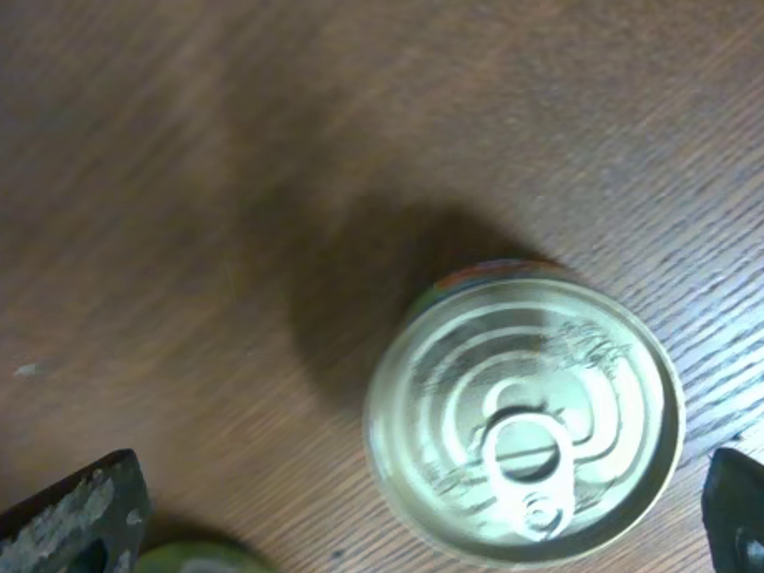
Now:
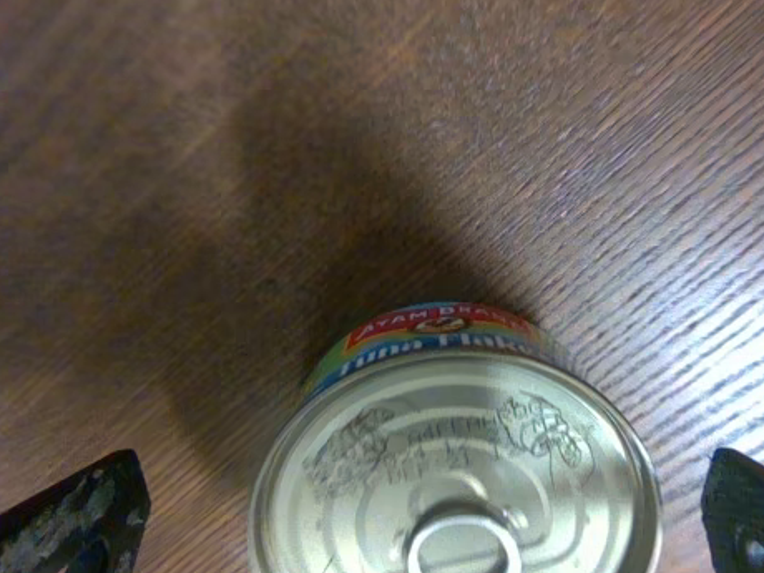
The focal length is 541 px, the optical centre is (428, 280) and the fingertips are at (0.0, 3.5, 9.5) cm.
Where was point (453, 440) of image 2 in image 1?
[523, 353]
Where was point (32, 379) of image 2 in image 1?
[188, 313]
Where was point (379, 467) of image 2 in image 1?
[466, 372]
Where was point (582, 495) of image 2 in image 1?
[621, 403]
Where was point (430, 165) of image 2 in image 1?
[507, 152]
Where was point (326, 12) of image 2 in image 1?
[432, 36]
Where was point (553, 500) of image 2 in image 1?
[598, 406]
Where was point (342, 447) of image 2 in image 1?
[439, 355]
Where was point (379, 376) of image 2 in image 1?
[468, 299]
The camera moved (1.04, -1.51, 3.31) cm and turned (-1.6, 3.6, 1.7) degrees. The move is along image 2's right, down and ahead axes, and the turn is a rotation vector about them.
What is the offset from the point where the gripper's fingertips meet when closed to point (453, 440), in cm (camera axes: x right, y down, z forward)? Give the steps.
In image 1: (523, 353)
Lens distortion: small
Without the rotation = (523, 353) rotated by (1.6, -3.6, -1.7) degrees = (490, 335)
Shift in y = 335 - 440 = -105 px
Pixels from centre = 335 - 280 = 55 px
Depth = (focal length × move down - pixels from centre × move ahead) / shift = (541 × (-1.51) - 55 × 3.31) / (-105) = (-816.91 - 182.05) / (-105) = -998.96 / (-105) = 9.5 cm
Right of the camera = (x - centre x) × depth / focal length = (453 - 428) × 9.5 / 541 = 0.4 cm
Down from the camera = (y - centre y) × depth / focal length = (440 - 280) × 9.5 / 541 = 2.8 cm
From the fingertips = (right, down, depth) - fingertips = (0.4, 2.8, 9.5) - (0.0, 3.5, 9.5) = (0.4, -0.7, 0.0) cm
Between the fingers? yes
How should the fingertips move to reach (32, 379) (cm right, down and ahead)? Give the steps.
In image 1: (188, 313)
Lens distortion: small
Without the rotation = (188, 313) rotated by (1.6, -3.6, -1.7) degrees = (147, 306)
Shift in x = 147 - 32 = 115 px
Pixels from centre = 147 - 428 = -281 px
Depth = (focal length × move right - pixels from centre × move ahead) / shift = (541 × 1.04 - (-281) × 3.31) / 115 = (562.64 - (-930.11)) / 115 = 1492.75 / 115 = 13.0 cm
Right of the camera ≈ -9.7 cm
Down from the camera ≈ 2.4 cm
From the fingertips = (right, down, depth) - fingertips = (-9.7, 2.4, 13.0) - (0.0, 3.5, 9.5) = (-9.7, -1.1, 3.5) cm
Between the fingers? no
